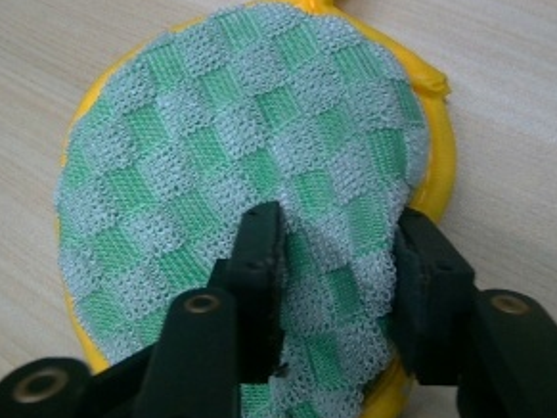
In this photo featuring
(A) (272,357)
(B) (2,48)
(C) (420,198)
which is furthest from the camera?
(B) (2,48)

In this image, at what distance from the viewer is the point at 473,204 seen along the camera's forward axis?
0.12m

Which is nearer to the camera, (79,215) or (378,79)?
(378,79)

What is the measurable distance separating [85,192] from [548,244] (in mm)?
127

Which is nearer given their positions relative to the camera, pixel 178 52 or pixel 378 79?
pixel 378 79

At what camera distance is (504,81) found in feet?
0.39

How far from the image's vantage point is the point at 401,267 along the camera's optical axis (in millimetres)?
79

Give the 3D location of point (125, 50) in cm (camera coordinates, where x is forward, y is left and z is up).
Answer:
(15.5, 5.6, 5.8)

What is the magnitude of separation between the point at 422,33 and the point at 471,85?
0.02 meters

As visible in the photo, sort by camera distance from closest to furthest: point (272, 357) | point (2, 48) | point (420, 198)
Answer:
1. point (272, 357)
2. point (420, 198)
3. point (2, 48)

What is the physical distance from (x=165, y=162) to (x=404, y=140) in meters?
0.06

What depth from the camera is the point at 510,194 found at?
0.376 feet

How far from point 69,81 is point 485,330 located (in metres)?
0.16

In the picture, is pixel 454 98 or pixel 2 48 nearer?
pixel 454 98

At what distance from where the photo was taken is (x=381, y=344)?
0.269 feet

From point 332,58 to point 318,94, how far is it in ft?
0.03

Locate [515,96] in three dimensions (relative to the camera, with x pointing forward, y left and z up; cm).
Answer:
(11.8, -6.9, 3.2)

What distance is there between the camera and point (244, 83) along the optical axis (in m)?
0.11

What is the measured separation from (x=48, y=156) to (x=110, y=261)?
0.07 metres

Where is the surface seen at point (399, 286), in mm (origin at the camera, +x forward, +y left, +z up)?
(80, -23, -15)

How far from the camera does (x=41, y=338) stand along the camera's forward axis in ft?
0.48

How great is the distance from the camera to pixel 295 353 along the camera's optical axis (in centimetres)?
8.9

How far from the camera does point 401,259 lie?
0.08m
